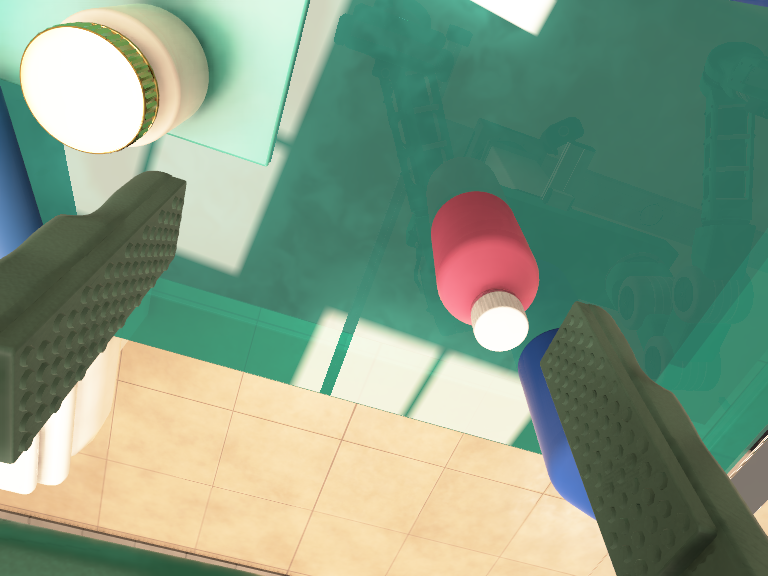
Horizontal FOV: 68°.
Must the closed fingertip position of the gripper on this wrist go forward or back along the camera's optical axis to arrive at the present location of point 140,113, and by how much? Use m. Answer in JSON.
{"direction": "forward", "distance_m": 0.127}

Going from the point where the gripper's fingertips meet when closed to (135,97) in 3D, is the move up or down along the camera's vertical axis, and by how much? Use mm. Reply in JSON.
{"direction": "up", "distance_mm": 89}

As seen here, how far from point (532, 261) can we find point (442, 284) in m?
0.053

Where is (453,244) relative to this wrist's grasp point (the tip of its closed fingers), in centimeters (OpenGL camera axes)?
(4.2, 2.3, -18.2)

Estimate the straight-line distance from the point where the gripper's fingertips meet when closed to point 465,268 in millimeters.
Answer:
174

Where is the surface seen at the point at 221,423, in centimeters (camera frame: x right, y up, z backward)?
(-49.3, -41.1, -171.1)

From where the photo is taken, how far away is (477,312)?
29.0cm

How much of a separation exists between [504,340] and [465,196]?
124mm

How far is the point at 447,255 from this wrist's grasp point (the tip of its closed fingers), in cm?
18.5

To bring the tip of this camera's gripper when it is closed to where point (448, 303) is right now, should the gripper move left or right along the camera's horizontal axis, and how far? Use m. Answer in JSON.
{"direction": "right", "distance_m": 0.039}

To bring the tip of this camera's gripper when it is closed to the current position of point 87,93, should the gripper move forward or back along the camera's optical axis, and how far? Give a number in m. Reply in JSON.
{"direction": "forward", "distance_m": 0.123}

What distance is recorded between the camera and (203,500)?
1879 millimetres

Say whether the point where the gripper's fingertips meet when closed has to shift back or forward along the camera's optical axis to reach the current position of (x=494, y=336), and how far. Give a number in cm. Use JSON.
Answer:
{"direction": "forward", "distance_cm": 14.4}

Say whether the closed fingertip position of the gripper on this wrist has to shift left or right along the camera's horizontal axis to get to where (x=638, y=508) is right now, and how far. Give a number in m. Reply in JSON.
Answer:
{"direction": "right", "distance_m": 0.047}

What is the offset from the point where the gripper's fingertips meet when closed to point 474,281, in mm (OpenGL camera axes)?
(51, 1, -162)

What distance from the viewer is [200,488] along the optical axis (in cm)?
185.1

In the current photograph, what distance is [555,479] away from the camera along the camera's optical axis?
35.4 centimetres

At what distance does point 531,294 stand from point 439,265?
5.5 cm

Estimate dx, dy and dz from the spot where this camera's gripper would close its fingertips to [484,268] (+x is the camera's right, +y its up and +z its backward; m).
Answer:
(0.057, 0.008, -0.162)

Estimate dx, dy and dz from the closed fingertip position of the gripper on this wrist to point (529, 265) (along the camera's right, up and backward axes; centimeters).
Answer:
(8.3, 1.0, -17.1)
